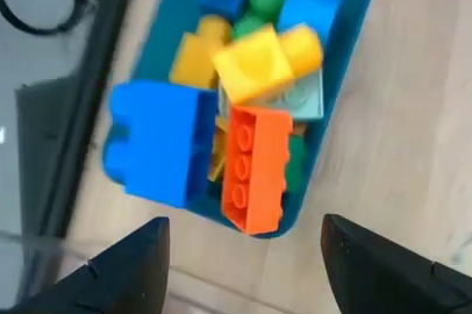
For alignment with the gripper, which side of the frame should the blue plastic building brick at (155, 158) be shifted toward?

Right.

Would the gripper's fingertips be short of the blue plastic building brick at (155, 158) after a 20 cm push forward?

Nope.

